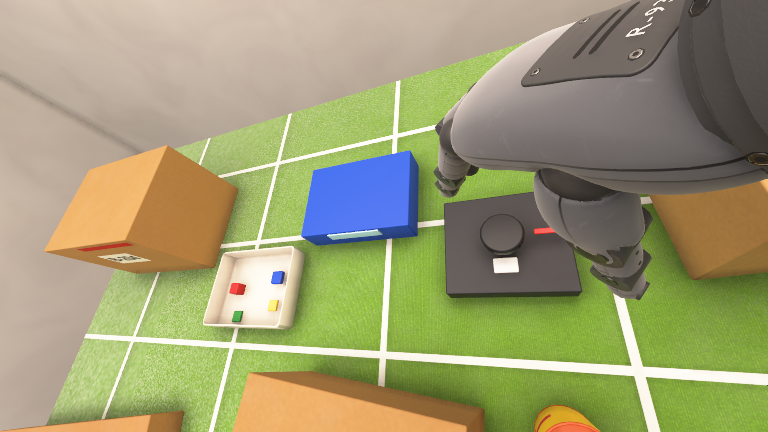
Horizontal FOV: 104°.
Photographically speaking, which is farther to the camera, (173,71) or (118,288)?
(173,71)

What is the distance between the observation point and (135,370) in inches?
24.68

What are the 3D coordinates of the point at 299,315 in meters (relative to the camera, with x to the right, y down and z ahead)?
(-0.147, 0.173, 0.525)

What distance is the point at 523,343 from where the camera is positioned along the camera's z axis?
0.379 metres

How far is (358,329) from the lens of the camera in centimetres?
47.2

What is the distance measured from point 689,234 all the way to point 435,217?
30.0 cm

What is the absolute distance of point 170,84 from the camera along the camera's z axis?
4.809ft

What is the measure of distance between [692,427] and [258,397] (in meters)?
0.449

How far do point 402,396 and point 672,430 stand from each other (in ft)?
0.890

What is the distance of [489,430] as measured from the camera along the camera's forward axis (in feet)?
1.170

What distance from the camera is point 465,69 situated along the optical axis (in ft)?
2.001

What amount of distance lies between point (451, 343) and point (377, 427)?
6.33 inches

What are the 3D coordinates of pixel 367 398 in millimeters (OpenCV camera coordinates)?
(-17, 190, 315)

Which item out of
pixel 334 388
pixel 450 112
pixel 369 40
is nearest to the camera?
pixel 450 112

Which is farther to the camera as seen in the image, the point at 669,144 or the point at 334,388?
the point at 334,388

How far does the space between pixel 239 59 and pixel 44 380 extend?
182.6cm

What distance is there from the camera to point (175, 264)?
0.648 metres

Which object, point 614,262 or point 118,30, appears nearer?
point 614,262

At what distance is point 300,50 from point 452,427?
1385 millimetres

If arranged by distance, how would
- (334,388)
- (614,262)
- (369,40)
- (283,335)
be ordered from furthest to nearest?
(369,40), (283,335), (334,388), (614,262)

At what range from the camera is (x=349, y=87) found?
4.650 feet

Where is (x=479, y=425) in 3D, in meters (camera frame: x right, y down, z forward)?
(0.102, 0.224, 0.323)

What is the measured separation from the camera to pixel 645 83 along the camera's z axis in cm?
7.0
